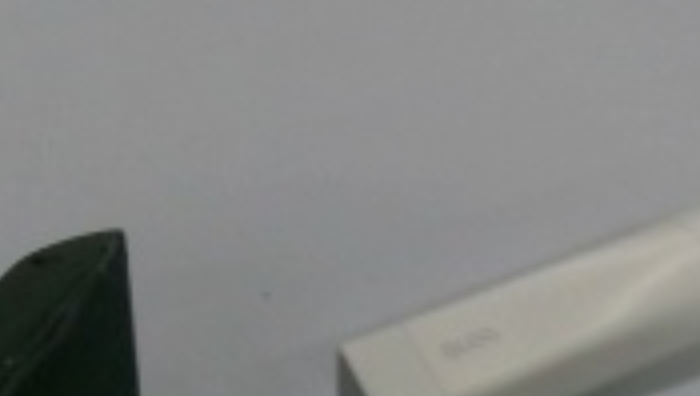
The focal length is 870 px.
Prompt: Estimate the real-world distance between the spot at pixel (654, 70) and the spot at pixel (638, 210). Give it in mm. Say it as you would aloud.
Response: fifty-six millimetres

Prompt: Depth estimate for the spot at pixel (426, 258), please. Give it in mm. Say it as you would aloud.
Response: one hundred eighty-six millimetres

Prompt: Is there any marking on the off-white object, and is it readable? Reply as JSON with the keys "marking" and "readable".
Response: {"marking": "faint grey lettering", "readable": false}

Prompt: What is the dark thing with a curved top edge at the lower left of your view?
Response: It's a very dark, greenish-black object with a pointed corner, but too little of it is in view to say for sure what it is.

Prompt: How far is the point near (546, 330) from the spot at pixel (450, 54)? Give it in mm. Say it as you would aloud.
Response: one hundred seven millimetres

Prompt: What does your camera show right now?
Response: A blurry view of a plain grey surface, with a dark, curved-edged object at the lower left and a long off-white object with faint lettering at the lower right.

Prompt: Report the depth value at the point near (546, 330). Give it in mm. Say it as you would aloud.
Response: one hundred fifty-one millimetres

